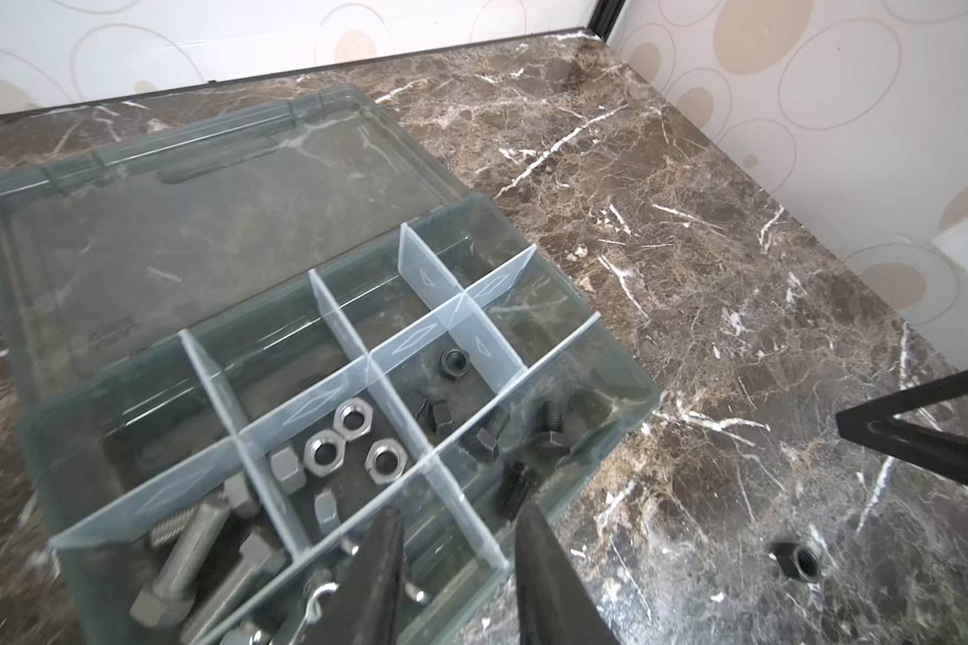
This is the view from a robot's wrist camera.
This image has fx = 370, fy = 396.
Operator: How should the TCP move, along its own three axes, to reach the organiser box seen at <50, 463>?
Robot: 192 mm to the left, 46 mm down, 61 mm forward.
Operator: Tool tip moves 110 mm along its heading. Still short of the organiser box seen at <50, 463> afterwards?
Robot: No.
